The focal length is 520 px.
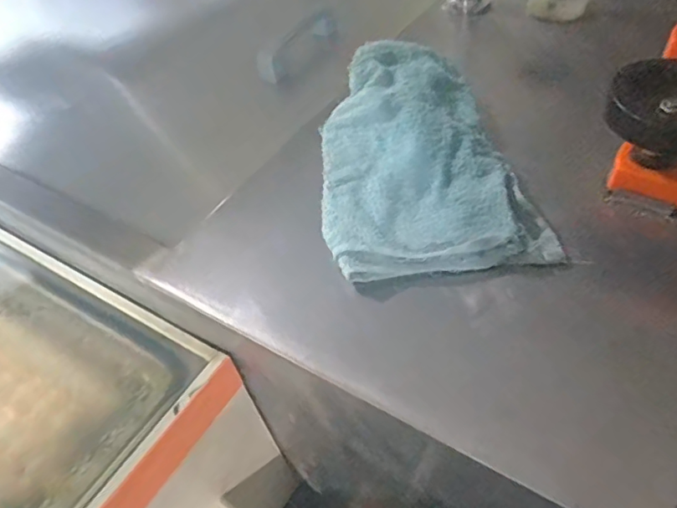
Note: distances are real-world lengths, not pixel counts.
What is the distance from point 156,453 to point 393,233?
256 mm

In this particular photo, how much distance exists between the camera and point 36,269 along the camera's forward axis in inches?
21.79

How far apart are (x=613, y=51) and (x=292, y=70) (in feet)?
1.299

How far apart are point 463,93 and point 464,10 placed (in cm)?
24.3

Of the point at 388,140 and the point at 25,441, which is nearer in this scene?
the point at 388,140

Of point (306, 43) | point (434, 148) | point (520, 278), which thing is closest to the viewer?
point (520, 278)

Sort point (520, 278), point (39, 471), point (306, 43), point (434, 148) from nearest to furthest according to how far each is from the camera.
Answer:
point (520, 278), point (434, 148), point (39, 471), point (306, 43)

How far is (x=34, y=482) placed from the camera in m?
0.541

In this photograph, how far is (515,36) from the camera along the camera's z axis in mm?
697

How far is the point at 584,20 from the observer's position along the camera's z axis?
25.08 inches

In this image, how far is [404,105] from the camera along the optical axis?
19.52 inches

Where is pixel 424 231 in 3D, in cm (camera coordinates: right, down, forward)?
(7.4, -1.9, 43.4)

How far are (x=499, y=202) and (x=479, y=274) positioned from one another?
6.4cm

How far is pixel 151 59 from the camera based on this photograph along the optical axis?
750 millimetres

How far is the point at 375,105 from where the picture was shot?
505 millimetres

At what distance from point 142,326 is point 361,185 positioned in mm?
242

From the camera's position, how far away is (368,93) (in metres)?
0.505

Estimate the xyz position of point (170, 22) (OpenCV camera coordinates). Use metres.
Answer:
(-0.243, -0.339, 0.775)

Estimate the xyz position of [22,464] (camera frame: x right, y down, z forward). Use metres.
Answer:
(-0.325, 0.217, 0.554)

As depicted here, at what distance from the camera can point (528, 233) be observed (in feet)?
1.372

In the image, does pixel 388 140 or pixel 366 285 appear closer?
pixel 366 285

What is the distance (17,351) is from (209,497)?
303 mm

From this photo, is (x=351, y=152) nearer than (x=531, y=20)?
Yes
